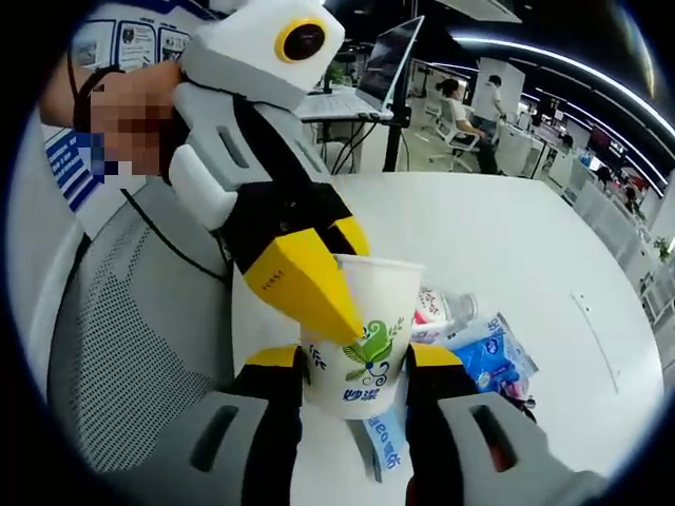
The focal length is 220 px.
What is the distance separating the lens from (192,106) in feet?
0.194

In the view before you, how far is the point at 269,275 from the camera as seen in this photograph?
0.067 metres

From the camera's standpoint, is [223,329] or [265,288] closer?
[265,288]

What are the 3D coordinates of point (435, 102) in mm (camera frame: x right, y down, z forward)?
(1801, -2948, 3603)

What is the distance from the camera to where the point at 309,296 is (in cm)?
6.9

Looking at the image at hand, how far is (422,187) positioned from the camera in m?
0.474

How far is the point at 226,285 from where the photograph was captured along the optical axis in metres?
0.266

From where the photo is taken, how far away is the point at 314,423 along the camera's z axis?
0.513 ft

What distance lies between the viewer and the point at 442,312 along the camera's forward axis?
191mm

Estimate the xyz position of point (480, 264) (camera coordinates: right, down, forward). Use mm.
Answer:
(215, 28, 314)

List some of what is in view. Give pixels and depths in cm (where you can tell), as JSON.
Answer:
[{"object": "grey mesh chair", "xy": [137, 358]}, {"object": "cup", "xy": [365, 342], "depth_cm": 8.2}, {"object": "bottle", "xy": [438, 310], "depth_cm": 19.2}]

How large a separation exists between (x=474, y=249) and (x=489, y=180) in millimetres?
386

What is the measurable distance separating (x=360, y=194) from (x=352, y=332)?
1.244ft

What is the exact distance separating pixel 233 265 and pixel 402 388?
0.868 feet

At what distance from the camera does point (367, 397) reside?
0.087 metres

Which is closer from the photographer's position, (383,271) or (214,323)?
(383,271)

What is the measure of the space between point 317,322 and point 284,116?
11.3cm

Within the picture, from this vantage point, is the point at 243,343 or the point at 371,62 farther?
the point at 371,62
